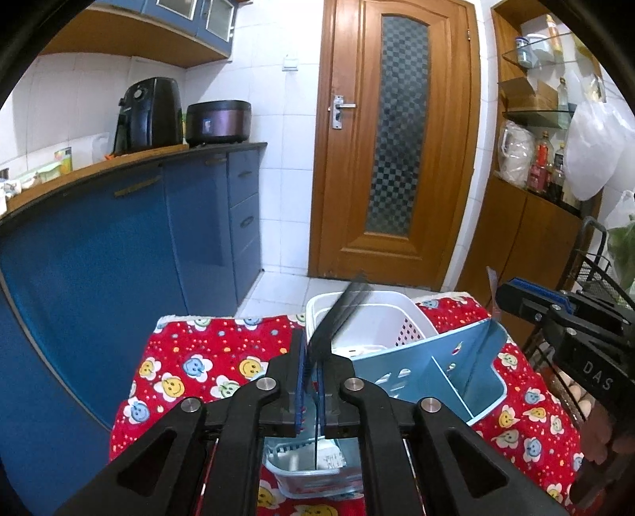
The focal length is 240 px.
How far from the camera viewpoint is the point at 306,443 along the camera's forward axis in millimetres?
194

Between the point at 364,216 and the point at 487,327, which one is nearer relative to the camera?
the point at 487,327

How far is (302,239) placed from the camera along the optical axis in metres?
1.409

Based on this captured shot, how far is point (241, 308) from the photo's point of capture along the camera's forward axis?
1228 millimetres

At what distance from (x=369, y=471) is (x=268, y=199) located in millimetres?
1366

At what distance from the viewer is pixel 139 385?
226 millimetres

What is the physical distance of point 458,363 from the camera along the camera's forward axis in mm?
180

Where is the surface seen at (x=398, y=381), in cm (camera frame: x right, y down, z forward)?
(6.5, 8.3, 16.4)

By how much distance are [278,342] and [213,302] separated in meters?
0.681

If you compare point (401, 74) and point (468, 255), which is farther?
point (468, 255)

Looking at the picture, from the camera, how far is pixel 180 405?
0.063 meters

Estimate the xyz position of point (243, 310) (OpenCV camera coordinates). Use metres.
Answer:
(-0.358, 0.197, 1.223)

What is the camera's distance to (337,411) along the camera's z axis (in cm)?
7.0

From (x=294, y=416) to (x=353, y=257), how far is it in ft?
4.431

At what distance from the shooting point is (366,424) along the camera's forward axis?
6.0cm

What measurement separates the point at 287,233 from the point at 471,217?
3.537 ft

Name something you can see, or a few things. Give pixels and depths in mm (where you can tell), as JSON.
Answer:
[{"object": "light blue divided utensil holder", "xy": [449, 369]}, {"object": "white perforated basket", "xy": [373, 314], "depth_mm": 292}, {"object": "red cartoon-print cloth", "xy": [199, 365], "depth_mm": 266}, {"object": "wooden door", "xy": [397, 139], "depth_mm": 1048}]

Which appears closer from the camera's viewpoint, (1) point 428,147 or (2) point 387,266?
(1) point 428,147
